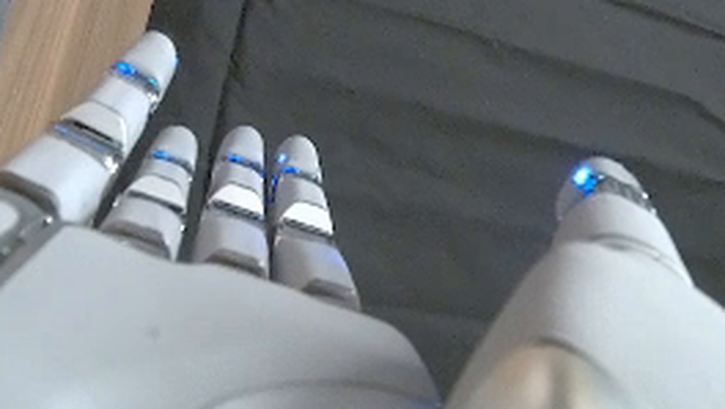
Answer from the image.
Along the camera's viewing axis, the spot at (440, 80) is 66.3 cm out.
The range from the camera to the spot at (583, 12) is 70.0 cm.
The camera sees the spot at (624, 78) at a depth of 72.2 cm.
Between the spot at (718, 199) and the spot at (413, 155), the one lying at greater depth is the spot at (718, 199).
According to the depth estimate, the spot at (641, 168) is 74.2 cm from the camera.
